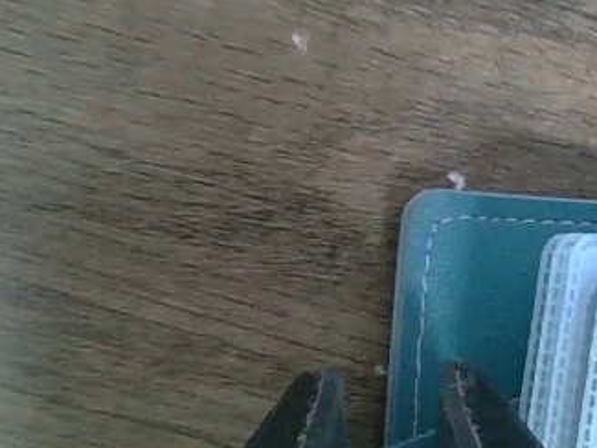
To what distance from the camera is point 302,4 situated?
98mm

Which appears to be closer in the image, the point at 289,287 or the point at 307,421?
the point at 307,421

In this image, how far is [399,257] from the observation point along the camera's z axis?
10.2 centimetres

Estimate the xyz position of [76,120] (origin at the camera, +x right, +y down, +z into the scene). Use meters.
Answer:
(-0.028, -0.014, 0.096)

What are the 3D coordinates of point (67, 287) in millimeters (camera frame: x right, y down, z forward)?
(-29, 8, 98)

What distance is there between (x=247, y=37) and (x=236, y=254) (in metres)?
0.03

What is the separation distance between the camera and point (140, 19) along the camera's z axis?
96mm

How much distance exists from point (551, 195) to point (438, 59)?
0.090 ft

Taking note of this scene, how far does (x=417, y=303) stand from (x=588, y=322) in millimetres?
23

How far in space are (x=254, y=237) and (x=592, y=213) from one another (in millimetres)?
51

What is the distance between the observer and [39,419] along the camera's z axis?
0.328ft

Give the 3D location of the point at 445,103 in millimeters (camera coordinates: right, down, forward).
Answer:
(22, -18, 103)

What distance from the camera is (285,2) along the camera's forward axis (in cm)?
9.8

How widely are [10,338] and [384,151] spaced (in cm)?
5.5

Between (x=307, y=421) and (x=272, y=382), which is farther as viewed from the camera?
(x=272, y=382)

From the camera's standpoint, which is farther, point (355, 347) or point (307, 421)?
point (355, 347)

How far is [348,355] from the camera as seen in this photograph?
10.5 centimetres

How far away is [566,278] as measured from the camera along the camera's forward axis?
0.280 ft

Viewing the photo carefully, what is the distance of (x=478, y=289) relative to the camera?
0.327 feet

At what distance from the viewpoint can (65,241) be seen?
9.8 centimetres

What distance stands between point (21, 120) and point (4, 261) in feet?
0.06
